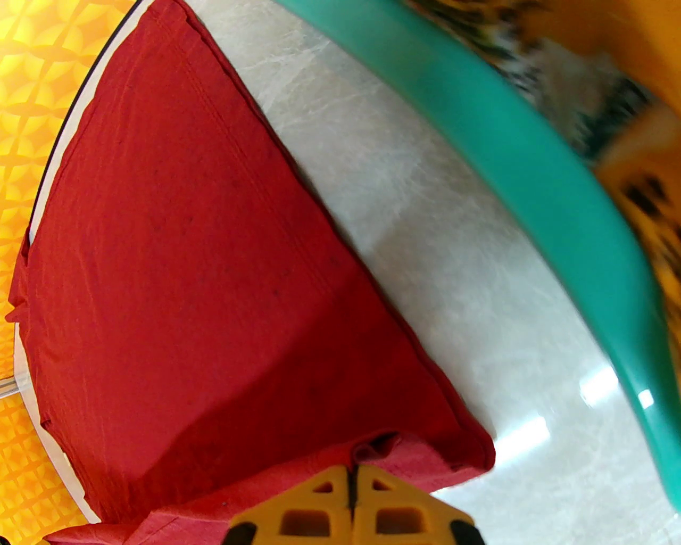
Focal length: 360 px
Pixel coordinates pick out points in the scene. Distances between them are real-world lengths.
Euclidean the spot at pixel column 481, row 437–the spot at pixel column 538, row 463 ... 1.4 in
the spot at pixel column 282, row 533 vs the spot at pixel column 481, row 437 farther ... The spot at pixel column 481, row 437
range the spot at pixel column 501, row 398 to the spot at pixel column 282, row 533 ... 4.6 in
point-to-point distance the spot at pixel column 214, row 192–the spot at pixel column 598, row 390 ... 8.6 in
